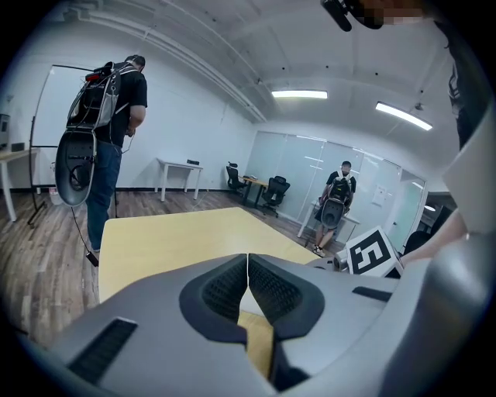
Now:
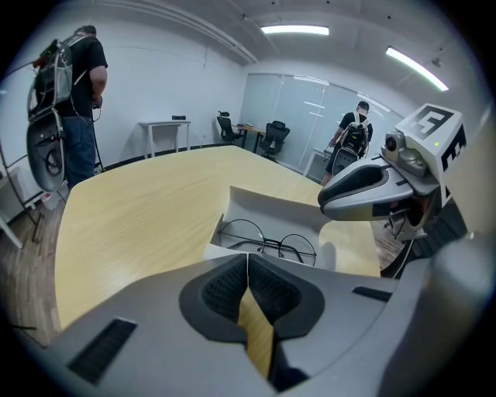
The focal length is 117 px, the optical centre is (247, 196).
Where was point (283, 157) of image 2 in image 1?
[283, 209]
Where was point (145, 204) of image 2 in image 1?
[179, 258]
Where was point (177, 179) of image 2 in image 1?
[199, 241]
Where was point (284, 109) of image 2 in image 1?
[286, 164]
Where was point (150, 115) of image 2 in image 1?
[168, 155]
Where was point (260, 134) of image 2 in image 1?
[263, 186]
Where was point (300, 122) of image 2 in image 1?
[300, 177]
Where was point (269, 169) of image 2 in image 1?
[265, 234]
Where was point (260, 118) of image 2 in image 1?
[264, 171]
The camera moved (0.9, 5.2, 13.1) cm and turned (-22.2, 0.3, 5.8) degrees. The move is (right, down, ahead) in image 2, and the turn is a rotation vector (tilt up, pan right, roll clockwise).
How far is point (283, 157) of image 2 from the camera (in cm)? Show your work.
Match in image 1: (283, 209)
Lens distortion: small
With the camera's turn undone = (283, 209) rotated by (22.2, -0.3, -5.8) degrees = (283, 159)
Shift in y = 159 - 157 = 2 px, too small to triangulate
Depth ≈ 333.4 cm
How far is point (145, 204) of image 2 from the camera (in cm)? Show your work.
Match in image 1: (179, 258)
Lens distortion: too large to triangulate
Depth ≈ 15.6 cm
